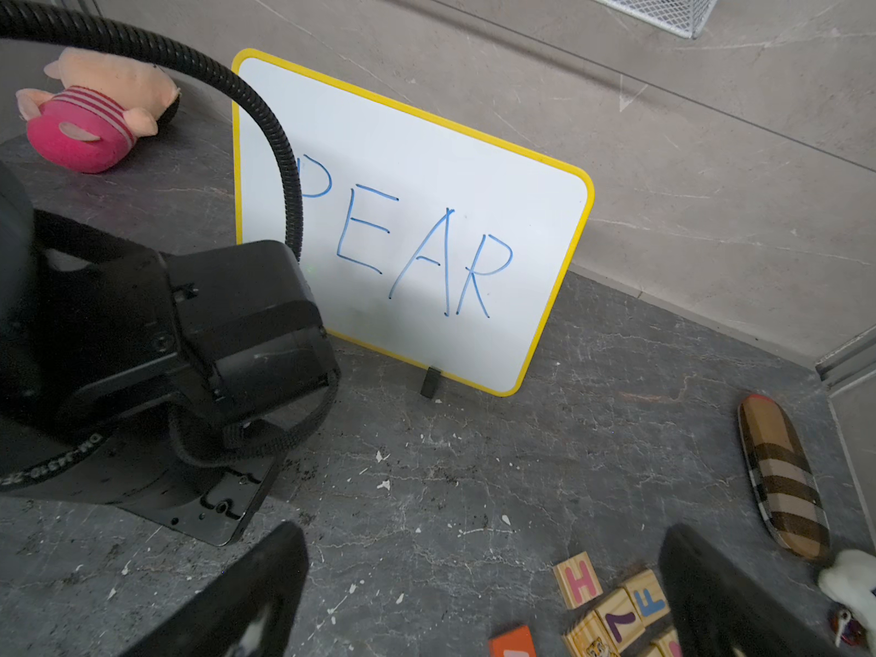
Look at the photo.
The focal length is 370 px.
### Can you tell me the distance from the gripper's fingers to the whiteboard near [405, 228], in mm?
About 271 mm

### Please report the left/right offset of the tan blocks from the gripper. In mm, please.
94 mm to the right

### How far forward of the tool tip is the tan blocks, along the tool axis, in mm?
About 108 mm

